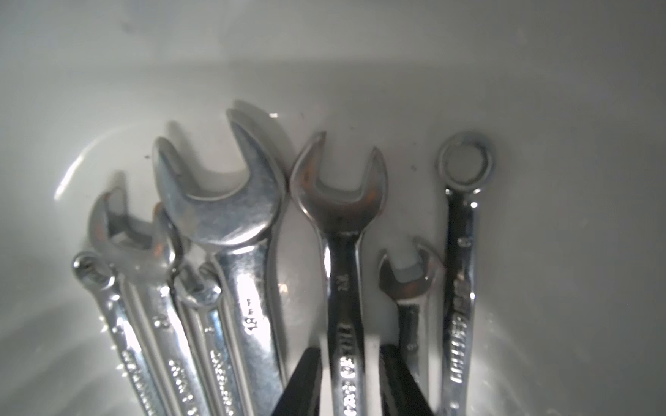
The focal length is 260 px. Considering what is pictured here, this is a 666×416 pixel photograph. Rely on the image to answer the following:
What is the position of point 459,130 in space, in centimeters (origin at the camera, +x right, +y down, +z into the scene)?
(3.6, -2.0, 7.0)

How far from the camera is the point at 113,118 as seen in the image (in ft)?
0.23

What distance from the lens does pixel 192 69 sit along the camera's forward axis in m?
0.07

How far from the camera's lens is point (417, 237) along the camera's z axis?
8.4 centimetres

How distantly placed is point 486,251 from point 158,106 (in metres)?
0.10

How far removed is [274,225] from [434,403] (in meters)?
0.10

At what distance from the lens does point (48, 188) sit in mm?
78

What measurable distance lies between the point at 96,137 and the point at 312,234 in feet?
0.21

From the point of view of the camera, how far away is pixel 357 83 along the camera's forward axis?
65 mm

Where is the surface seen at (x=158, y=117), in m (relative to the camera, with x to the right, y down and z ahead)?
(-0.046, -0.022, 0.070)

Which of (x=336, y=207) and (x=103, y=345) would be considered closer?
(x=336, y=207)

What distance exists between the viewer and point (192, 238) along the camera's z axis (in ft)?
0.26

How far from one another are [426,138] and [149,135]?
77 mm

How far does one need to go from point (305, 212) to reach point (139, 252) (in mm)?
53

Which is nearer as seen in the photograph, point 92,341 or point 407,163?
point 407,163

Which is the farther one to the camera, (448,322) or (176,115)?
(448,322)

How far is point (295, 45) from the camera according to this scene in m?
0.06

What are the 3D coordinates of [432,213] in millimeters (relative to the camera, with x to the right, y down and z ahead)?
(31, 2, 79)

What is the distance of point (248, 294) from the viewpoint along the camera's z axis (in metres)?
0.09

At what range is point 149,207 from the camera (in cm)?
8.0

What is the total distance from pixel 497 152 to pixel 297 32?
0.06 metres
